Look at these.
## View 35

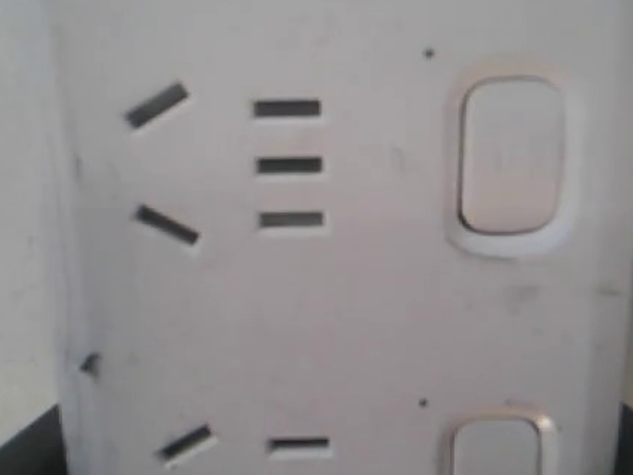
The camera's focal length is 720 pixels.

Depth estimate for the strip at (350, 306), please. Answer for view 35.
8.2 cm
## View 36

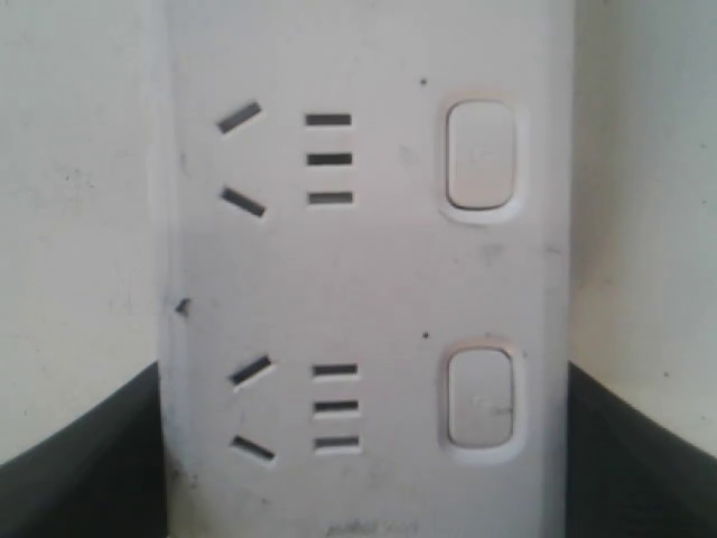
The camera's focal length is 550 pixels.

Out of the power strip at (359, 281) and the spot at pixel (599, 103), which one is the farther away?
The spot at pixel (599, 103)
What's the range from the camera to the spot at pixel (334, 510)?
6.4 cm
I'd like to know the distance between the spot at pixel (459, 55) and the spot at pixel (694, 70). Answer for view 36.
7.5 cm
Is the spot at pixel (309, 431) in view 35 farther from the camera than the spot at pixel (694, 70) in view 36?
No
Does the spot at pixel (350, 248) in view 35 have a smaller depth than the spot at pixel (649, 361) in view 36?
Yes
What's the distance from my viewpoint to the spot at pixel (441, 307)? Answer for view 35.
8.2 cm
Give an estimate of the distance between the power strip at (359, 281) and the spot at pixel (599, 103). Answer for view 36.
8.3 cm
